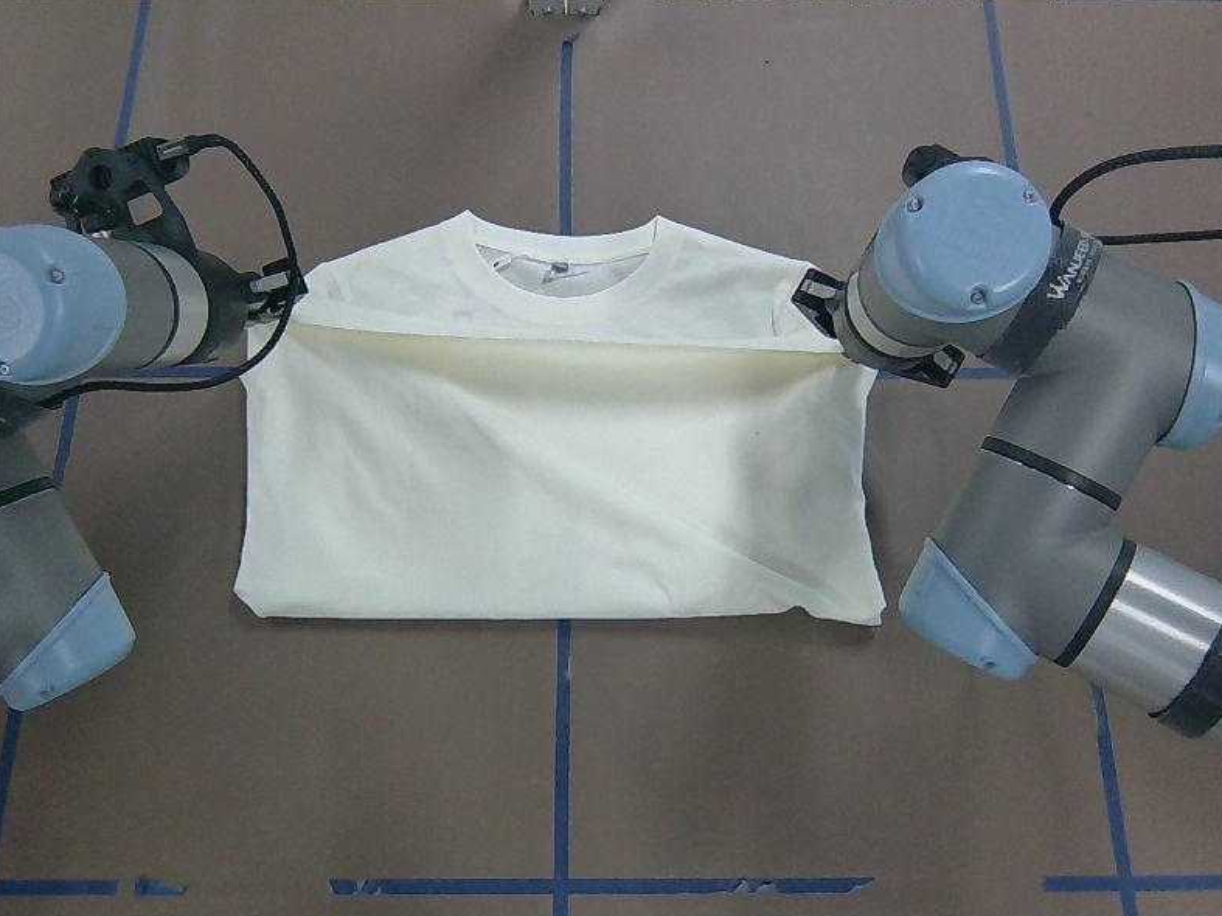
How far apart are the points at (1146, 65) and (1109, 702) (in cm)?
61.7
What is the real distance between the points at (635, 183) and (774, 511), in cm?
33.8
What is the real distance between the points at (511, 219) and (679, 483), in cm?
28.9
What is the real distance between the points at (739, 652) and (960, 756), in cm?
17.5
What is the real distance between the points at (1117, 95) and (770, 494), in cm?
54.0
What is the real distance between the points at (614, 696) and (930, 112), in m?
0.61
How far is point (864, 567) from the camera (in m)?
0.82
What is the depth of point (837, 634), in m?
0.82
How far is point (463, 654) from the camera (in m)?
0.82
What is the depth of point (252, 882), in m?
0.76
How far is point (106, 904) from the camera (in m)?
0.75
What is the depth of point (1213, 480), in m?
0.87
